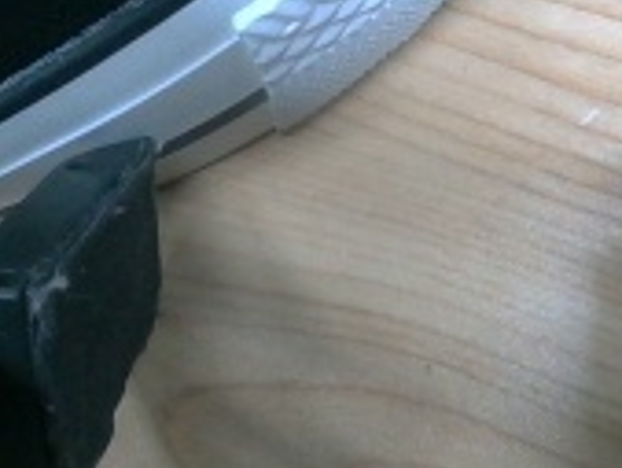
For this image, is the spot at x=377, y=145 less than 200 millimeters away from the camera? -> yes
The spot at x=546, y=370 is how far from the spot at x=75, y=462 in millimeters? Leave out the unit. -> 71
Farther one, the spot at x=75, y=462 or the spot at x=546, y=370? -> spot at x=546, y=370
What's the camera depth reading for the spot at x=380, y=377 in millimeters? Leave out the unit. -> 121
Please determine how far apart the spot at x=362, y=167 and the spot at x=369, y=414 are. Give it in millimeters. Leave out the unit. -> 38
Need the closer of the spot at x=362, y=167 and the spot at x=145, y=57 to the camera. -> spot at x=145, y=57
Estimate the distance between the camera and the spot at x=369, y=414. Give it in millimeters. Leave out the unit. -> 120
